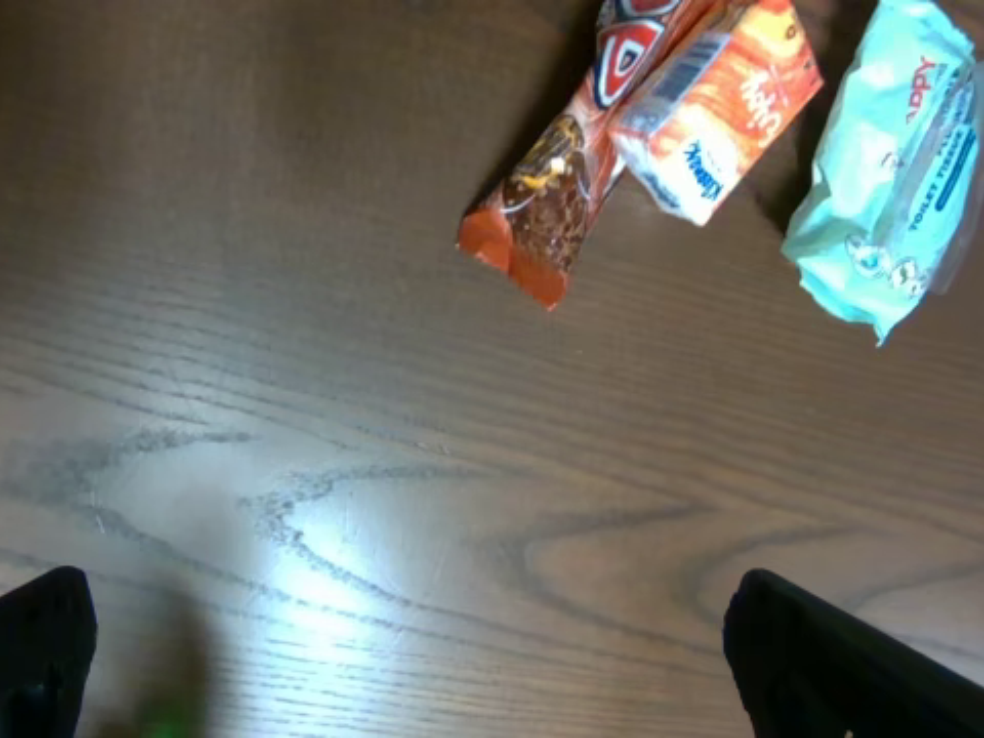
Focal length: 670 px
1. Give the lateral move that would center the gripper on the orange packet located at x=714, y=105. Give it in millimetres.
right: 109
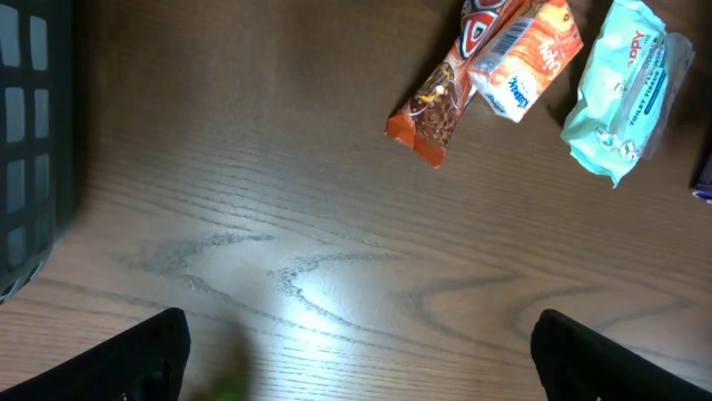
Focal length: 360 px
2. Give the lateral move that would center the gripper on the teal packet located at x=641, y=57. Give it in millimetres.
right: 200
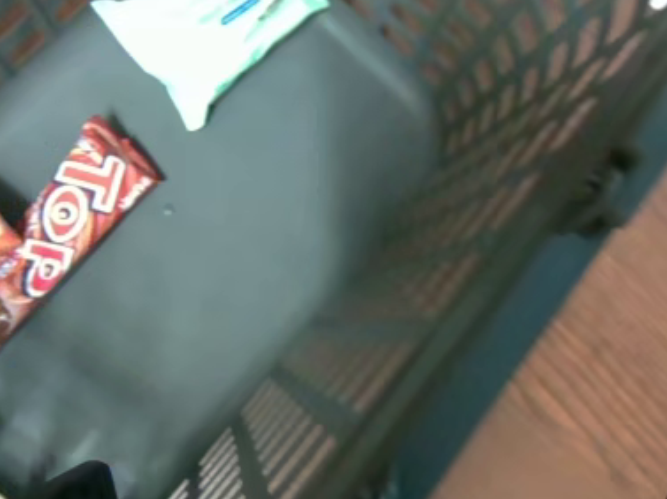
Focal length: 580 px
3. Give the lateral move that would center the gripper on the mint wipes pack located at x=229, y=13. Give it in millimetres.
left: 93
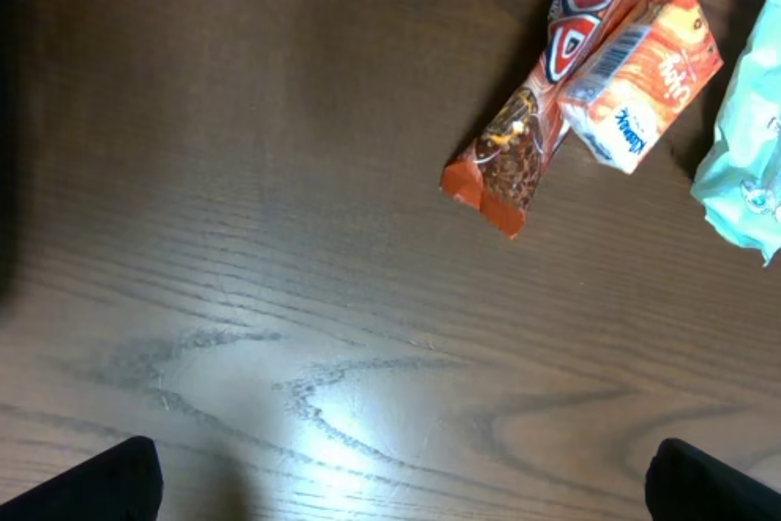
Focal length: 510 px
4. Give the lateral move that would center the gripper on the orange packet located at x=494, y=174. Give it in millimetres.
right: 46
